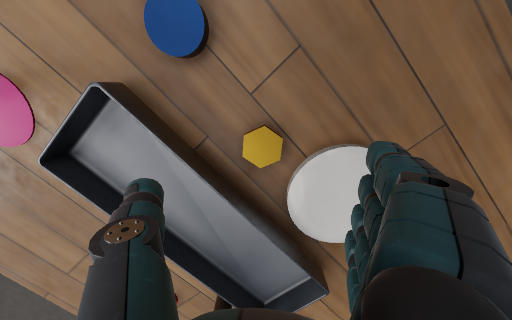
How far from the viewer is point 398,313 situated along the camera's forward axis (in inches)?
1.54

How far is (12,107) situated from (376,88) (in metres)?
0.528

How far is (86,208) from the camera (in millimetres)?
364

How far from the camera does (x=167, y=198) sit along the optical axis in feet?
1.129

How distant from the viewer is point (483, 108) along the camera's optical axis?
280mm

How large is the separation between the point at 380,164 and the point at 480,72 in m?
0.292

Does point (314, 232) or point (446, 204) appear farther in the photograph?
point (314, 232)

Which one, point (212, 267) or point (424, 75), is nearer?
point (424, 75)

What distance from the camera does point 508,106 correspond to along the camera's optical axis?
27.8 centimetres

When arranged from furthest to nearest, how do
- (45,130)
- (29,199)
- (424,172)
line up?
(29,199), (45,130), (424,172)

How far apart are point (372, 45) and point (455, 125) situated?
17.3cm

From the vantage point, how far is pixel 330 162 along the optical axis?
295 mm

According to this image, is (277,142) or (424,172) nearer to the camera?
(424,172)

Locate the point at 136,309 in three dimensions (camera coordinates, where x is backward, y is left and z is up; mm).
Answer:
(-70, 42, -52)

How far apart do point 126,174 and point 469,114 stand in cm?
52.7

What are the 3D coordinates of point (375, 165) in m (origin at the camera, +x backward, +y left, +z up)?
(-0.130, -0.078, -0.004)

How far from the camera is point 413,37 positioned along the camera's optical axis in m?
0.252

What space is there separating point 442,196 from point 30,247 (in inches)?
25.18

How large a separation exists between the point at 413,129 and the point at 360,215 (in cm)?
21.9

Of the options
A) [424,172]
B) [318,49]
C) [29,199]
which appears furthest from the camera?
[29,199]

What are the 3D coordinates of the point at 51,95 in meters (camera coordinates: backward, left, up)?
(-0.293, 0.300, 0.095)

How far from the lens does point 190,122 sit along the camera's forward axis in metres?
0.300

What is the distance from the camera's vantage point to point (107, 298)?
0.073 m
